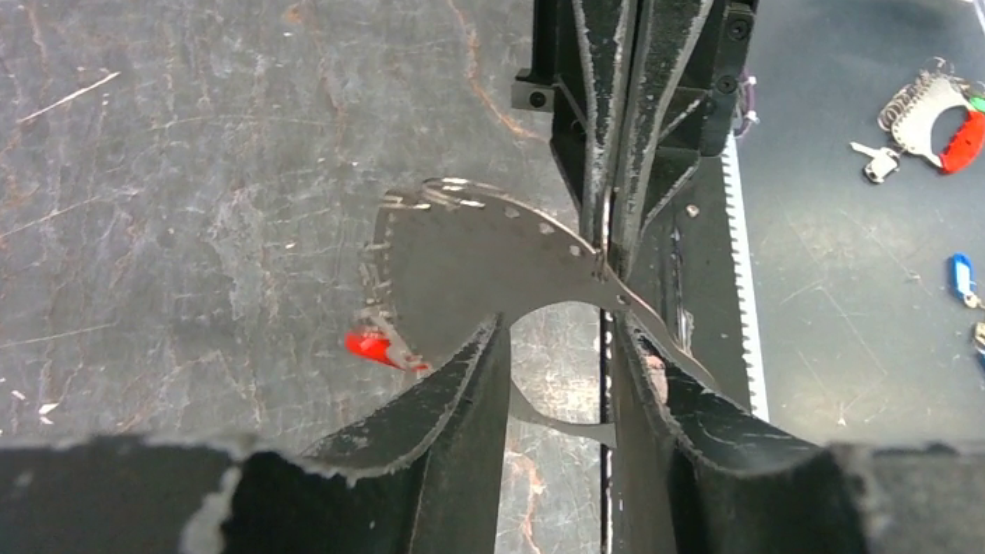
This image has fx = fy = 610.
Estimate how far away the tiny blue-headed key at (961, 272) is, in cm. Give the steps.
Real size: about 5.0 cm
Edge pixels: (958, 253), (968, 305)
Apparent size = sqrt((968 - 958)^2 + (305 - 253)^2) = 53 px
Depth = focal length * real size / apparent size = 610 * 5.0 / 53 = 57.5 cm
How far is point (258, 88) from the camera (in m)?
0.461
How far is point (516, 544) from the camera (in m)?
0.375
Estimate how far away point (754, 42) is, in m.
0.633
